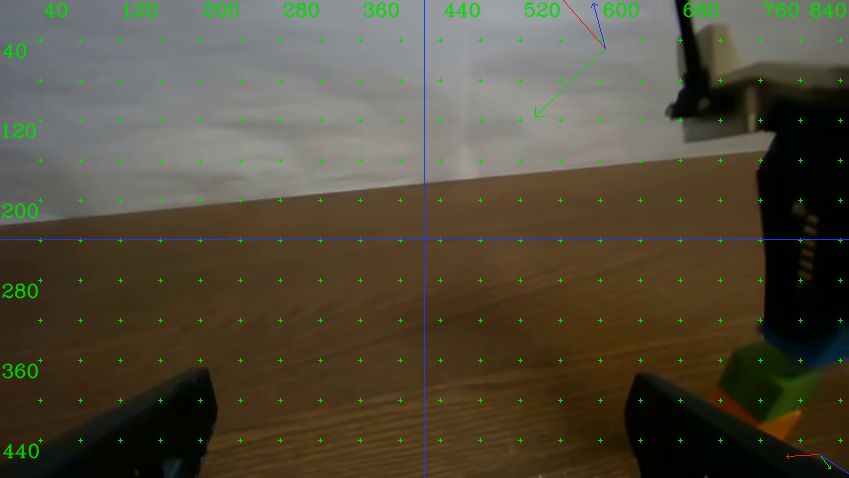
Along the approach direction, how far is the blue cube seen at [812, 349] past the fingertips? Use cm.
about 8 cm

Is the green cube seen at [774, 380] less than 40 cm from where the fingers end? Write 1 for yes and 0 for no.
1

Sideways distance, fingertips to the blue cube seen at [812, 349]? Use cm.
17 cm to the right

